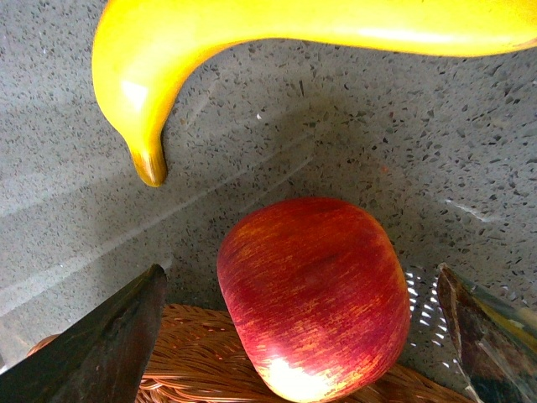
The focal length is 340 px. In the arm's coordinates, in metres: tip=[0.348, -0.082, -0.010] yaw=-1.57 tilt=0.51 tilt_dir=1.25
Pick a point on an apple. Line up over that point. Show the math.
Apple: pixel (312, 281)
Where the gripper would land: (299, 274)
Error right in the image: about 0.004 m
Error up in the image: about -0.001 m
Image right, in the arm's axes = (cos(yaw), sin(yaw)) = (cos(-1.57), sin(-1.57)) = (0.001, -1.000)
Image up, in the arm's axes = (-sin(yaw), cos(yaw)) = (1.000, 0.001)
Move = error right * image right + error up * image up = 0.004 * (0.001, -1.000) + (-0.001) * (1.000, 0.001) = (-0.001, -0.004) m
New position = tip + move = (0.348, -0.082) + (-0.001, -0.004) = (0.347, -0.086) m
Length of the move = sqrt((-0.001)^2 + (-0.004)^2) = 0.004 m
Lined up to begin with (within 0.02 m)? 0.004 < 0.02, so yes
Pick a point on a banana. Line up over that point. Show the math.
Banana: pixel (152, 42)
Where the gripper would land: (299, 274)
Error right in the image: about -0.073 m
Error up in the image: about 0.068 m
Image right, in the arm's axes = (cos(yaw), sin(yaw)) = (cos(-1.57), sin(-1.57)) = (0.001, -1.000)
Image up, in the arm's axes = (-sin(yaw), cos(yaw)) = (1.000, 0.001)
Move = error right * image right + error up * image up = -0.073 * (0.001, -1.000) + 0.068 * (1.000, 0.001) = (0.068, 0.073) m
New position = tip + move = (0.348, -0.082) + (0.068, 0.073) = (0.416, -0.009) m
Length of the move = sqrt(0.068^2 + 0.073^2) = 0.100 m
Lined up to begin with (within 0.02 m)? 0.100 >= 0.02, so no
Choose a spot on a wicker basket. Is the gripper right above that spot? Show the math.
Wicker basket: pixel (200, 364)
Where the gripper would land: (299, 274)
Error right in the image: about -0.041 m
Error up in the image: about -0.056 m
Image right, in the arm's axes = (cos(yaw), sin(yaw)) = (cos(-1.57), sin(-1.57)) = (0.001, -1.000)
Image up, in the arm's axes = (-sin(yaw), cos(yaw)) = (1.000, 0.001)
Move = error right * image right + error up * image up = -0.041 * (0.001, -1.000) + (-0.056) * (1.000, 0.001) = (-0.056, 0.041) m
New position = tip + move = (0.348, -0.082) + (-0.056, 0.041) = (0.292, -0.041) m
Length of the move = sqrt((-0.056)^2 + 0.041^2) = 0.069 m
Lined up (within 0.02 m)? 0.069 >= 0.02, so no
